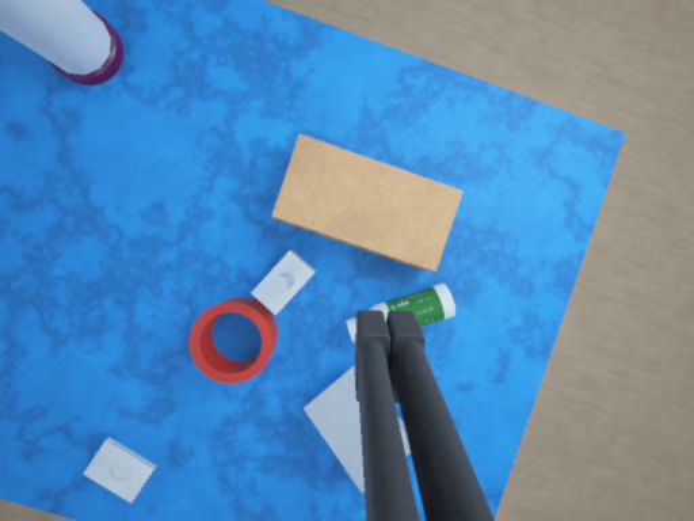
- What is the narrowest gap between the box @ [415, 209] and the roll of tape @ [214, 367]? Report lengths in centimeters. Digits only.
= 11.2
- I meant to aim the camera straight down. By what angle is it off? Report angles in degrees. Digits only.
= 3
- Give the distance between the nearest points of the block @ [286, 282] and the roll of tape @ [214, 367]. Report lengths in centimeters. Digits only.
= 0.9
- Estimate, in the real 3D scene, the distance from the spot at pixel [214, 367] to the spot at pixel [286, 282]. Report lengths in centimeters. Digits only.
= 16.1
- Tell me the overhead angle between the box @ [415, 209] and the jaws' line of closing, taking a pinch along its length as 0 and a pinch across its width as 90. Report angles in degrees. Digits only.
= 17
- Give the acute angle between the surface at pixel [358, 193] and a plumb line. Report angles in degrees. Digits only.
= 90
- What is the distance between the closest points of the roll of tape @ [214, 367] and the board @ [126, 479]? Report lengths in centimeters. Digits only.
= 16.1
